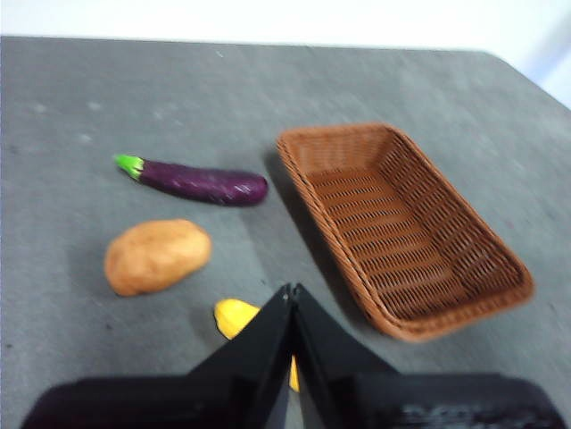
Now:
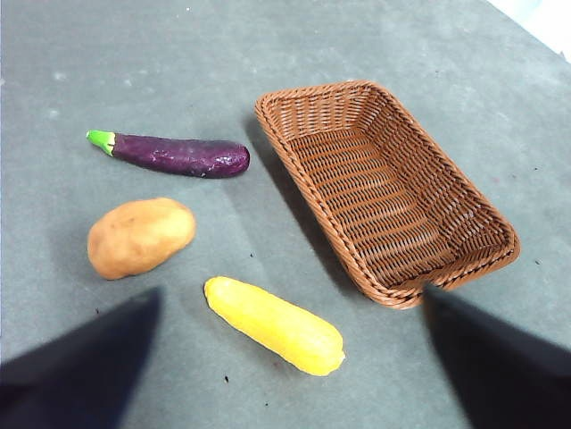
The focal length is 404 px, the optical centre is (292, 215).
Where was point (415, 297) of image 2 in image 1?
[427, 330]
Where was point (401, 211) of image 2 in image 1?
[414, 247]
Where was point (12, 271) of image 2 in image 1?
[30, 281]
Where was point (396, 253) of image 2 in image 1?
[408, 288]
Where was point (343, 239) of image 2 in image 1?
[355, 269]
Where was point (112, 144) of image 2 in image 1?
[139, 169]
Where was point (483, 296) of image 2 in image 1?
[497, 339]
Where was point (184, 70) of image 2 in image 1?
[211, 107]
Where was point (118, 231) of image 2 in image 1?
[136, 248]
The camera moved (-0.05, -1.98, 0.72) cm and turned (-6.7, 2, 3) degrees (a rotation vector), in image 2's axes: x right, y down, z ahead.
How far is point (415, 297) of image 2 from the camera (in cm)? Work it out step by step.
Same point in image 1: (427, 330)
Lens distortion: small
Corrected for the turn = (427, 330) rotated by (6.7, -2, -3) degrees = (413, 273)
Shift in y = 273 − 297 = -24 px
Pixels from centre = 273 − 215 = 58 px
Depth = (focal length × move down − pixels from centre × move ahead) ÷ shift = (404 × (-1.98) − 58 × 0.72) ÷ (-24) = (-799.92 − 41.76) ÷ (-24) = -841.68 ÷ (-24) = 35.1 cm
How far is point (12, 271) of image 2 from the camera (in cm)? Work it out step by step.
Same point in image 1: (30, 281)
Lens distortion: small
Corrected for the turn = (30, 281) rotated by (6.7, -2, -3) degrees = (16, 248)
Shift in y = 248 − 271 = -23 px
Pixels from centre = 248 − 215 = 33 px
Depth = (focal length × move down − pixels from centre × move ahead) ÷ shift = (404 × (-1.98) − 33 × 0.72) ÷ (-23) = (-799.92 − 23.76) ÷ (-23) = -823.68 ÷ (-23) = 35.8 cm
